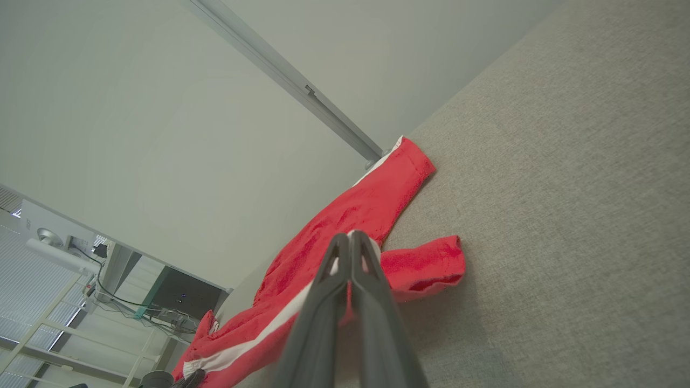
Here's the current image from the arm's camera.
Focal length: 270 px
Query: Is the gap between the camera and the spot at (302, 123) smaller than 100 cm?
Result: Yes.
Query: From where this photo was taken, how far away is the spot at (415, 277)? Report lengths in centimetres. Round it. Use a full sentence.
Result: The spot at (415, 277) has a depth from the camera of 19 cm.
Query: How far away does the spot at (497, 270) sit from the point where this was shot? Report lengths in centimetres. Round it. Use a full sentence.
Result: The camera's distance to the spot at (497, 270) comes out to 18 cm.
